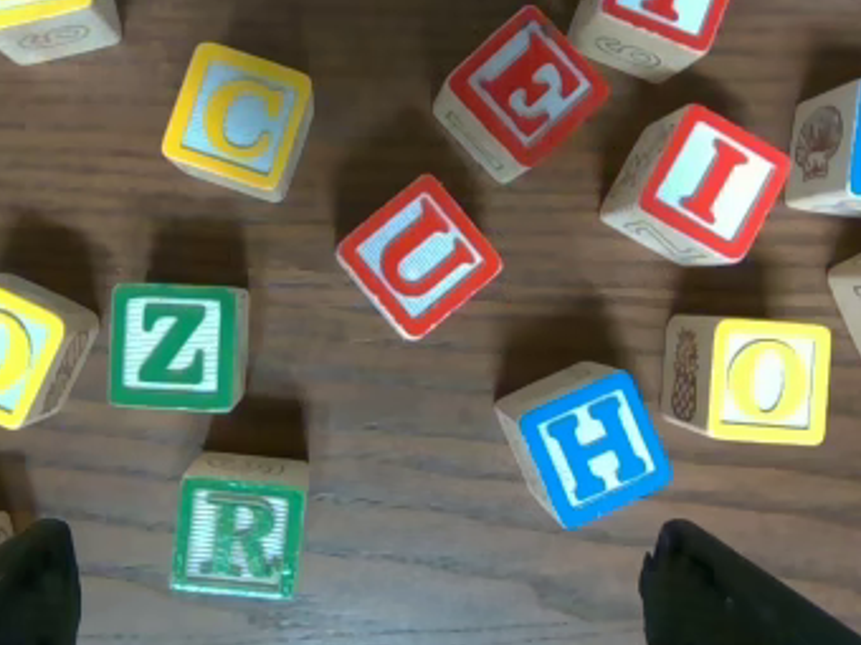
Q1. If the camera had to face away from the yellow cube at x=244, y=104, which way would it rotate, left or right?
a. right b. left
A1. a

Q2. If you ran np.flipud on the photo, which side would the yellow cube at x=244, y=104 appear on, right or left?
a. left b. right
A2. a

